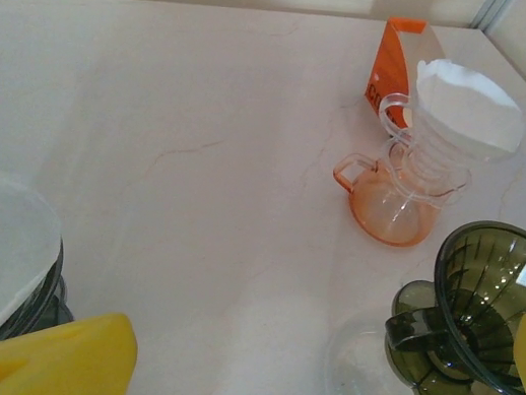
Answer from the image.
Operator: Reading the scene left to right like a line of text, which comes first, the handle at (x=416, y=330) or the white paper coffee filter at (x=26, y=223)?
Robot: The white paper coffee filter.
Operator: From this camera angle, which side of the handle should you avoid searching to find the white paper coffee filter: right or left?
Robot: Right.
